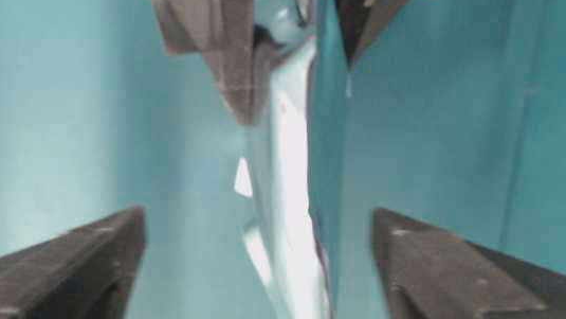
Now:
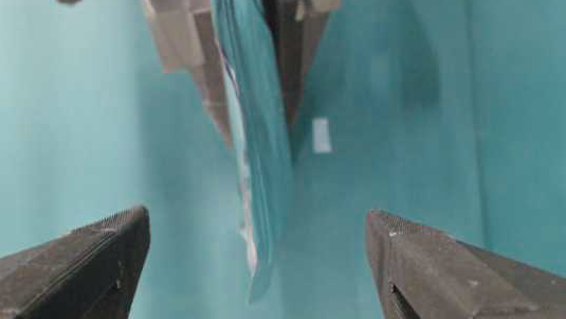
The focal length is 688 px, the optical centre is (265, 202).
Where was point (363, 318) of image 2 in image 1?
[354, 286]
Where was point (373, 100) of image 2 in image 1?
[415, 41]
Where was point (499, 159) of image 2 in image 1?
[547, 128]
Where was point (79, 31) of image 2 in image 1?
out of view
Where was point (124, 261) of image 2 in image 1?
on the gripper
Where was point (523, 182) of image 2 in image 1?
[565, 157]
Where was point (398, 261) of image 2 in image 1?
on the gripper
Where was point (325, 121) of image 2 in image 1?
hidden
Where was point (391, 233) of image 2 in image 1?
on the gripper
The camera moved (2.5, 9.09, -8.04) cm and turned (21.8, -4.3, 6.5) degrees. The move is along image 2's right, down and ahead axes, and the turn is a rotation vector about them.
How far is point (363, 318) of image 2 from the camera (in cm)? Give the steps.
Match in image 1: (354, 286)
Lens distortion: small
Corrected for the turn = (354, 286) rotated by (-21.8, 4.3, -6.5) degrees = (450, 566)
Shift in y = 566 − 318 = 248 px
Pixels from centre = 566 − 202 = 364 px
Depth = (focal length × move down − pixels from centre × move ahead) ÷ shift = (688 × 9.09 − 364 × (-8.04)) ÷ 248 = (6253.92 − (-2926.56)) ÷ 248 = 9180.48 ÷ 248 = 37.0 cm
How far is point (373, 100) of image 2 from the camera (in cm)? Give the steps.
Match in image 1: (415, 41)
Lens distortion: small
Corrected for the turn = (415, 41) rotated by (-21.8, 4.3, -6.5) degrees = (463, 286)
Shift in y = 286 − 100 = 186 px
Pixels from centre = 286 − 202 = 84 px
Depth = (focal length × move down − pixels from centre × move ahead) ÷ shift = (688 × 9.09 − 84 × (-8.04)) ÷ 186 = (6253.92 − (-675.36)) ÷ 186 = 6929.28 ÷ 186 = 37.3 cm
